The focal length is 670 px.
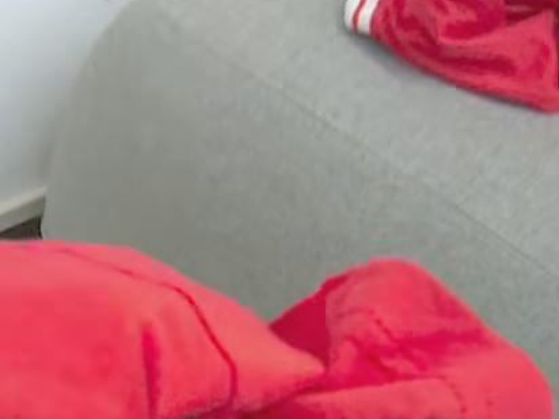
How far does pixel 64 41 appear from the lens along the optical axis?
0.59 meters

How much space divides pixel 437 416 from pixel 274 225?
0.29 m

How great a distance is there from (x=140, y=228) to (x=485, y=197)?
0.21 m

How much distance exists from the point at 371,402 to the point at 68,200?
0.43 meters

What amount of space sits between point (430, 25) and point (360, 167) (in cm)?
8.4

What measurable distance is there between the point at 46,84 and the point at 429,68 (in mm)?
341

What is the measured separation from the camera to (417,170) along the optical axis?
15.10 inches

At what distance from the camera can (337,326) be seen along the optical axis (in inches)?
4.84

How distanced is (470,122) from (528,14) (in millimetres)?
85

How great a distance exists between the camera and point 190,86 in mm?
424

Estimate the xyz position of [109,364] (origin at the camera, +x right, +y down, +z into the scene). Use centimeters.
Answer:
(-2.2, 2.0, 8.6)

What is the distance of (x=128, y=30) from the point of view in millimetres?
454

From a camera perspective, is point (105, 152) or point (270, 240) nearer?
point (270, 240)

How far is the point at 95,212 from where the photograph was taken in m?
0.47

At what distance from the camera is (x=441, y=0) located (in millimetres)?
403

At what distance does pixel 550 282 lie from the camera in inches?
14.00

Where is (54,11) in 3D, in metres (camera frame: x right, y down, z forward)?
(-0.186, -0.167, 0.563)

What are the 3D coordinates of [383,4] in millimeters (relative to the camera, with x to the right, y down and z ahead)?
(54, -113, 426)

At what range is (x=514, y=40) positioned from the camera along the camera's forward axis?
41.3cm
